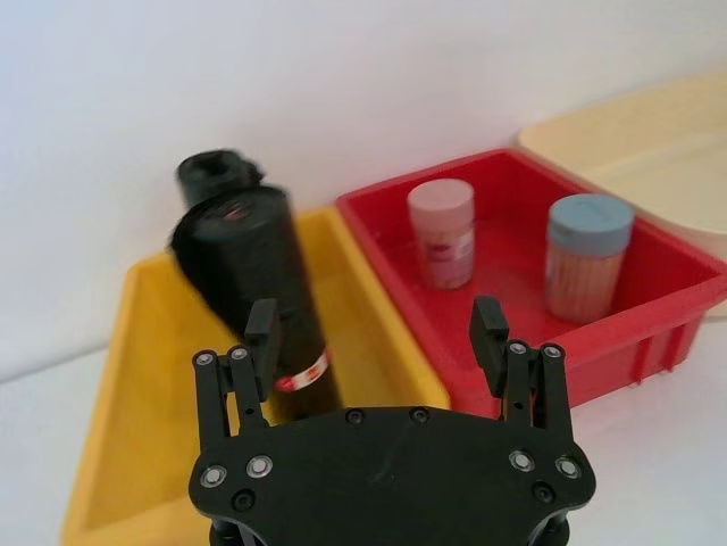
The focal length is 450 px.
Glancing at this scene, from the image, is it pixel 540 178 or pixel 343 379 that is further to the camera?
pixel 540 178

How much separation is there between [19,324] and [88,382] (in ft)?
0.25

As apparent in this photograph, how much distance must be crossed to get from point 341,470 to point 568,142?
481 millimetres

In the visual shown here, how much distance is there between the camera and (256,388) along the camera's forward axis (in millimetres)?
144

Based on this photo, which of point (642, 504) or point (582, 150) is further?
point (582, 150)

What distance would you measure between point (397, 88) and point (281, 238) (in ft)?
0.81

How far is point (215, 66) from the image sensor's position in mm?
322

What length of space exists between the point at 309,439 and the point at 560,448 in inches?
2.42

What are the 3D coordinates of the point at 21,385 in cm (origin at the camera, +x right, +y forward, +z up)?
(-29.5, 38.2, -9.5)

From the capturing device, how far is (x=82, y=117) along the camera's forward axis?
31.3 centimetres

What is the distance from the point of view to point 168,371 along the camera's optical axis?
356mm

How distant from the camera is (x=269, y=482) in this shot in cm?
10.1

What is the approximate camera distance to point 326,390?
0.826 feet

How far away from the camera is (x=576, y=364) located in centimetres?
22.7

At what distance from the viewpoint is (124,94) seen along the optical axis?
31.4cm

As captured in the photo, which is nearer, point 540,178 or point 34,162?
point 34,162

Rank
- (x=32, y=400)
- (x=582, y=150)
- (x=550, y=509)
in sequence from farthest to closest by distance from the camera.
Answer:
(x=582, y=150)
(x=32, y=400)
(x=550, y=509)

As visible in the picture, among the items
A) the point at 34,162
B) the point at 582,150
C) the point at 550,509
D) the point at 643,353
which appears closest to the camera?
the point at 550,509

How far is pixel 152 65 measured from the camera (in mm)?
310

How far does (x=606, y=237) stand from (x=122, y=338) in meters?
0.33

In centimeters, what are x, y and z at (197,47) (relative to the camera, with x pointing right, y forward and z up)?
(-11.6, 31.2, 16.0)

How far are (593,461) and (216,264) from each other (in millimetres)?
230

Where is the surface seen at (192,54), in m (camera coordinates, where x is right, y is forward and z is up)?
(-0.120, 0.313, 0.156)
